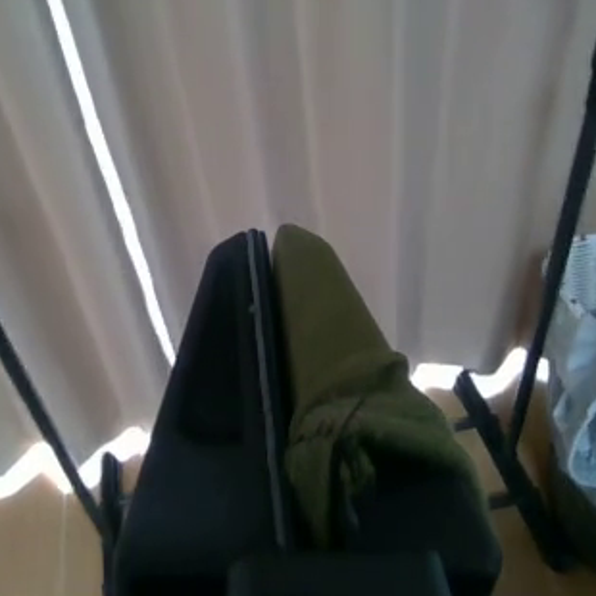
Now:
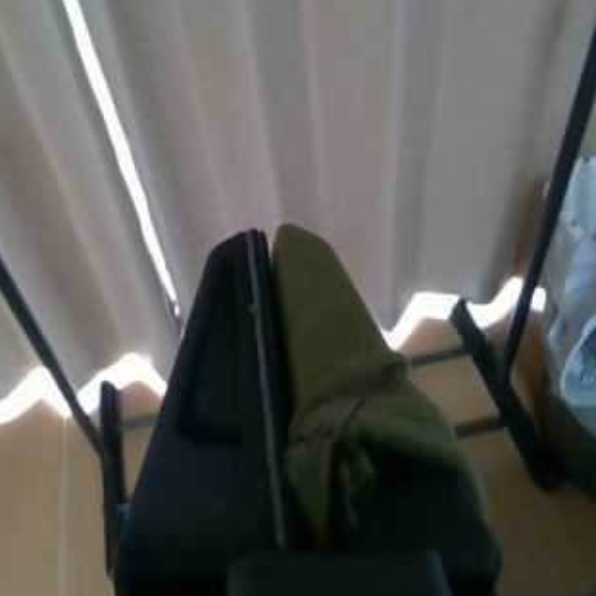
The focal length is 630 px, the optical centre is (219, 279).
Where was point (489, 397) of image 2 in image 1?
[496, 472]
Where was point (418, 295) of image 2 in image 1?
[421, 366]
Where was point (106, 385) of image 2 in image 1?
[108, 457]
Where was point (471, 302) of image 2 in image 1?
[475, 373]
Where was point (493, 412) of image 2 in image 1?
[501, 488]
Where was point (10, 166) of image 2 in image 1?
[18, 242]
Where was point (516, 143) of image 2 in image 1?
[513, 220]
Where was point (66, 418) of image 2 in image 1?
[66, 494]
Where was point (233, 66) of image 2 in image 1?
[237, 149]
